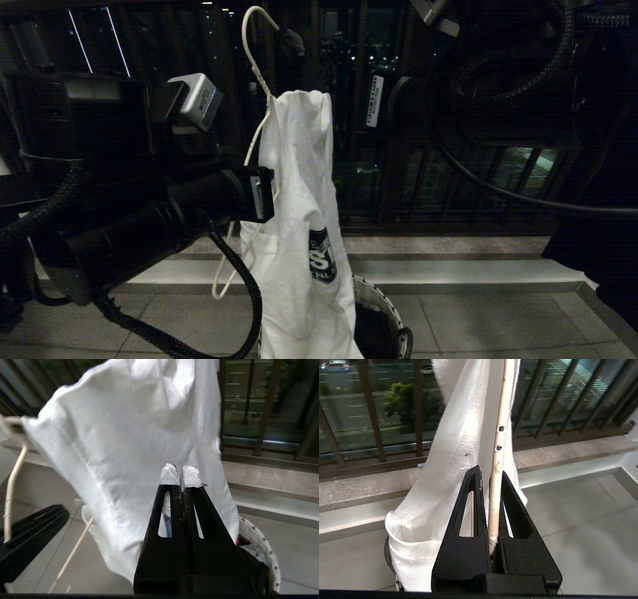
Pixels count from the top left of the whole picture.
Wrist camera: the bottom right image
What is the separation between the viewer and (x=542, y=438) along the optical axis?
983 millimetres

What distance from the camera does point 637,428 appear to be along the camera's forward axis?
46.58 inches

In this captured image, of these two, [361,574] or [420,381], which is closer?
[420,381]

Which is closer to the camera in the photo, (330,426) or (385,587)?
(330,426)

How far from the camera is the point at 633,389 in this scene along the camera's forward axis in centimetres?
98.3

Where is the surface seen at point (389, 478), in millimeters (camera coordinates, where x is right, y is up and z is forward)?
(-326, 2, 766)

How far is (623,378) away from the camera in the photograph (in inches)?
35.90

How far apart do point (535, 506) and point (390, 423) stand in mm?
820

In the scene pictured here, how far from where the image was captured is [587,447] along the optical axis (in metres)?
1.093

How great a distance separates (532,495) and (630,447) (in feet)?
1.853

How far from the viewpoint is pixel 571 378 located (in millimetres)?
809

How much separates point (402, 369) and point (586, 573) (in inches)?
41.83

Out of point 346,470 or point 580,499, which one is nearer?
point 346,470

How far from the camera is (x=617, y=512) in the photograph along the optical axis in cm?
121.1

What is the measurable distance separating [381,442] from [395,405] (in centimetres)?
13.4

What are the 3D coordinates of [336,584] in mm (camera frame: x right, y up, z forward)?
(-536, -397, 769)

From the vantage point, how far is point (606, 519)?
3.824ft
